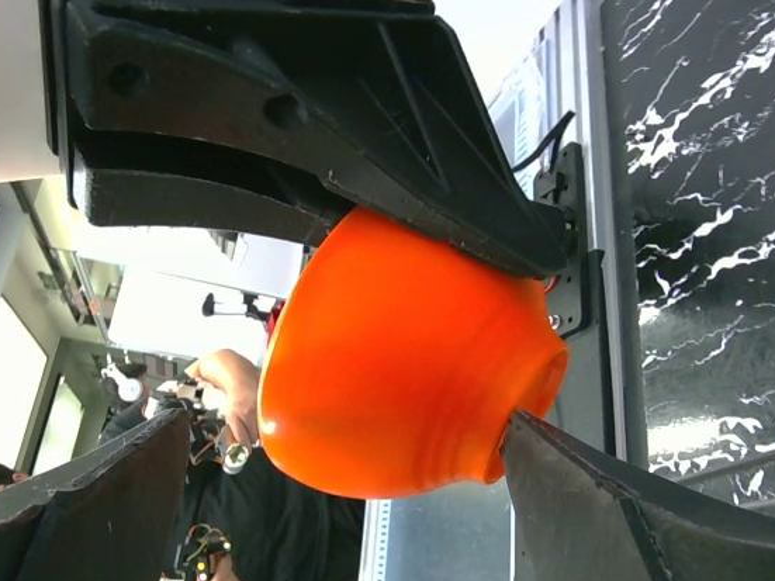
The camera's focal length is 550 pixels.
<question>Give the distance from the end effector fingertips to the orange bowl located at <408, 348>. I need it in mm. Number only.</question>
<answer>28</answer>
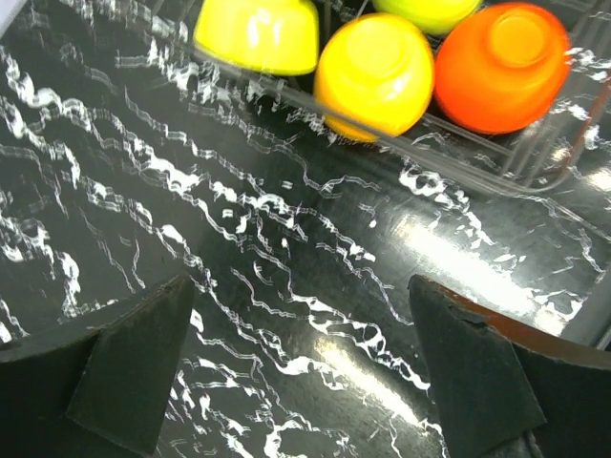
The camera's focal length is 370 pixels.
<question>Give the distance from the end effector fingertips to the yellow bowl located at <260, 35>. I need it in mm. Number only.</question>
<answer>228</answer>
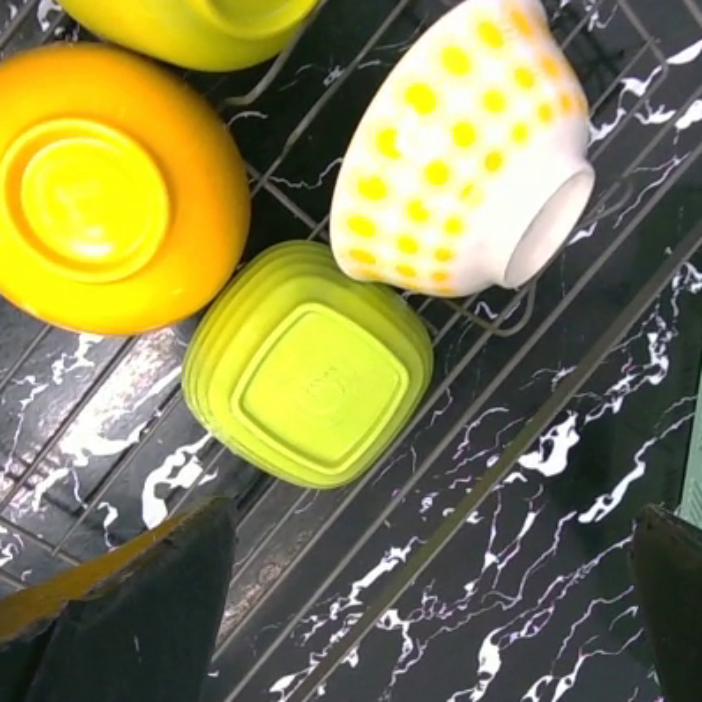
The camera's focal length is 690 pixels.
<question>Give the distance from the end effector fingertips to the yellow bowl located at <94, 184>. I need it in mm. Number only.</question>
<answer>170</answer>
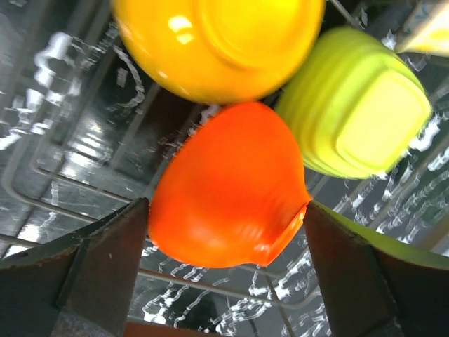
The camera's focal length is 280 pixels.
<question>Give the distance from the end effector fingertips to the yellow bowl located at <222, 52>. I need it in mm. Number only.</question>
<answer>77</answer>
